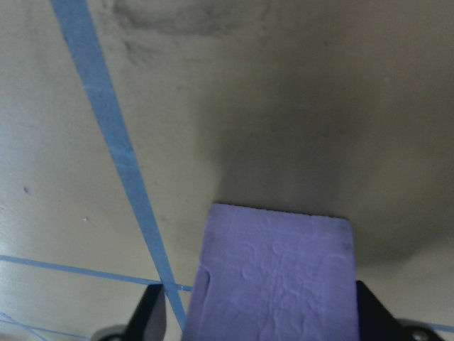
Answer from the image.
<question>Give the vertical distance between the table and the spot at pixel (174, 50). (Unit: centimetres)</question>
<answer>Its height is 0.0 centimetres.</answer>
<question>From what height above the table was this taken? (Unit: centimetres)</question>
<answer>The camera is at 7.9 centimetres.</answer>
